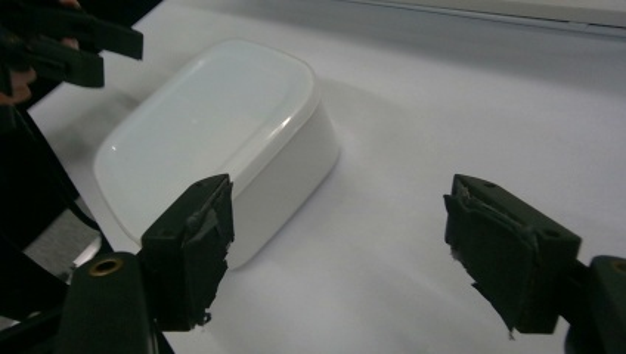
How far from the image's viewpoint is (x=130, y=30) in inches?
10.86

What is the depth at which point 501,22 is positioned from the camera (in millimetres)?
226

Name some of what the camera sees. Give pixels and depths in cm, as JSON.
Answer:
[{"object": "container", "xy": [222, 133], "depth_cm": 16.5}]

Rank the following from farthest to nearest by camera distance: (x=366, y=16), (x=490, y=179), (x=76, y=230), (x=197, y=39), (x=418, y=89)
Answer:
(x=76, y=230)
(x=197, y=39)
(x=366, y=16)
(x=418, y=89)
(x=490, y=179)

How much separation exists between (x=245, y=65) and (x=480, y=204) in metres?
0.160

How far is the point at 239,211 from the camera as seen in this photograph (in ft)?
0.545

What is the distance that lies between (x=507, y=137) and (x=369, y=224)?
0.305 ft

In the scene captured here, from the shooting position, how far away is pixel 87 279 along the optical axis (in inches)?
2.55

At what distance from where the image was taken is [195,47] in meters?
0.359

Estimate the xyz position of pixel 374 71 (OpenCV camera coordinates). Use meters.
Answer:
(0.047, -0.081, 0.246)

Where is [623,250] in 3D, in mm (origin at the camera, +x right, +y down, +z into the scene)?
(134, 32, 138)

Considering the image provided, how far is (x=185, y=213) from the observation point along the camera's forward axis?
3.12 inches

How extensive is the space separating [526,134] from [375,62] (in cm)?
12.0

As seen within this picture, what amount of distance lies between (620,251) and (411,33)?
195 millimetres

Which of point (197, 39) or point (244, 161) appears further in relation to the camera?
point (197, 39)

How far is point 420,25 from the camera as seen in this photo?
0.255 meters

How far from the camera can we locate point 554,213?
6.07 inches

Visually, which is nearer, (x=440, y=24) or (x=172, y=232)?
(x=172, y=232)
